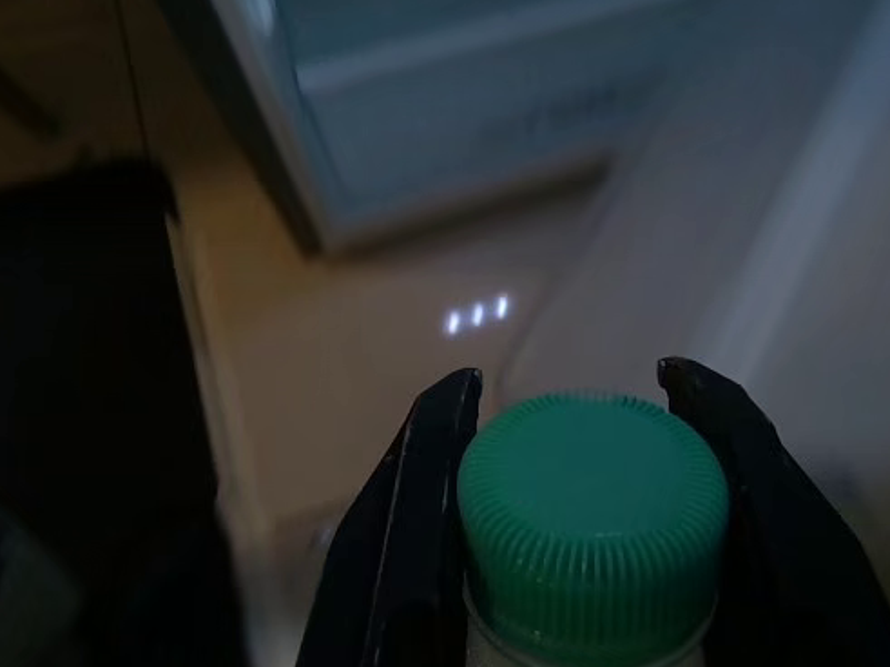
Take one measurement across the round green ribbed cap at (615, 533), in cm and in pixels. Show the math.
Actual size: about 2.4 cm
Endpoints: (466, 533), (724, 533)
Size in pixels = 724 - 466 = 258 px
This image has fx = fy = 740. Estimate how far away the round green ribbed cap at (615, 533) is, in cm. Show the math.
Distance from the camera = focal length * actual size / size in pixels = 740 * 2.4 / 258 = 6.9 cm
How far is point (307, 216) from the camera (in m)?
0.635
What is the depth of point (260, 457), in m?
0.678
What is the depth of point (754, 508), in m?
0.073
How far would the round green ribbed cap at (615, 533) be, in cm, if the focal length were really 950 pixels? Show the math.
Distance from the camera = focal length * actual size / size in pixels = 950 * 2.4 / 258 = 8.8 cm
